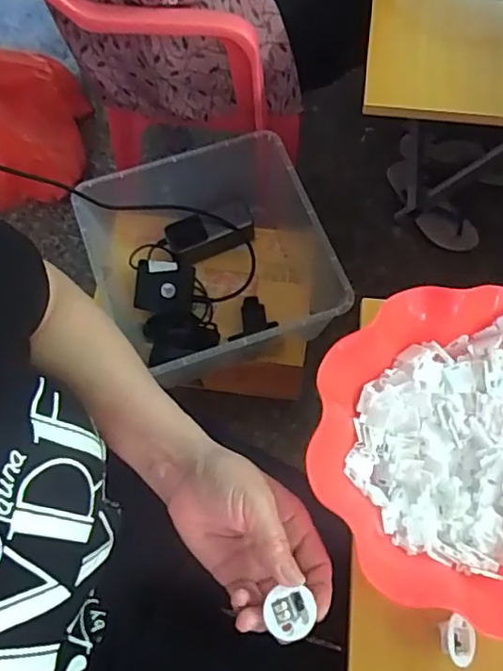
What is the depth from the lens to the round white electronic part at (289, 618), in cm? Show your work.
Opposite edges: (282, 585), (282, 644)
Real span across the line of sight ≈ 3.7 cm
Span in the image = 644 - 585 = 59 px
Focal length ≈ 570 px
Depth = focal length × real span / span in the image = 570 × 3.7 / 59 = 35.7 cm
